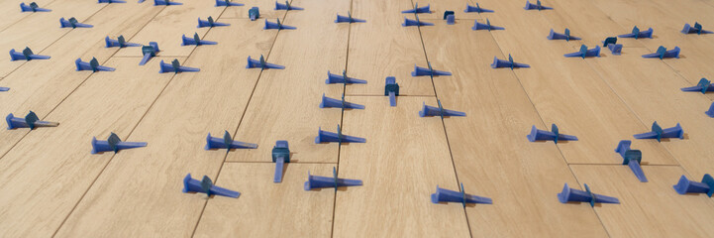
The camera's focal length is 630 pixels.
the blue plastic tile spacer seen at x=458, y=197 overall length (millimeters) = 91
